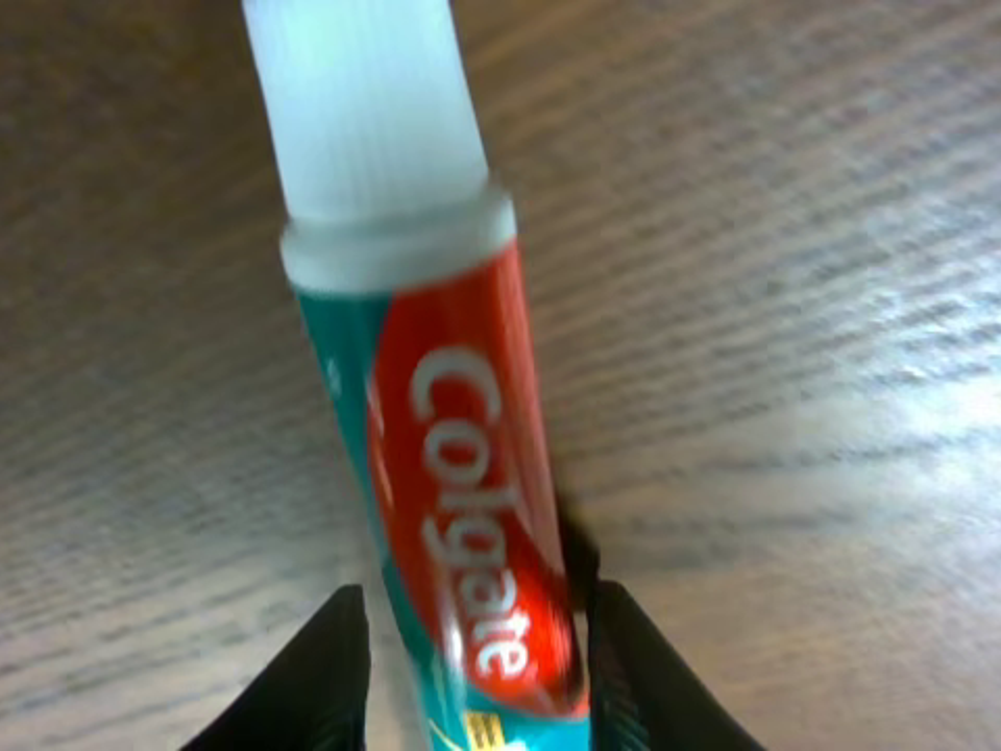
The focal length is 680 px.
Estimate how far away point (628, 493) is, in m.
0.092
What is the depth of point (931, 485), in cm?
8.6
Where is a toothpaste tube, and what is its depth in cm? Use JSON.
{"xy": [399, 247], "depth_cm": 6.3}
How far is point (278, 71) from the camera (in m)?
0.062
